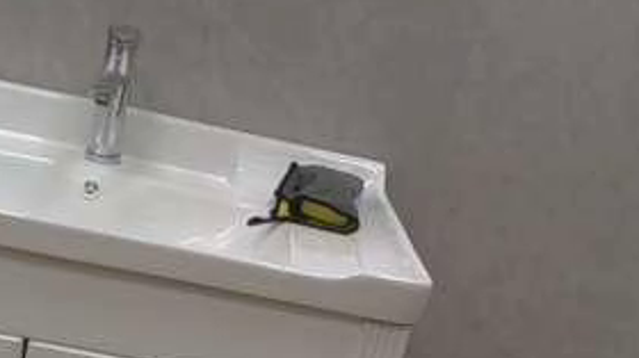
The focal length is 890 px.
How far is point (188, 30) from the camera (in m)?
1.245
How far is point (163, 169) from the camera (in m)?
1.247
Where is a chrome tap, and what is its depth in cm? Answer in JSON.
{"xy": [115, 87], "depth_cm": 117.0}
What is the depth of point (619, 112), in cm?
130.6
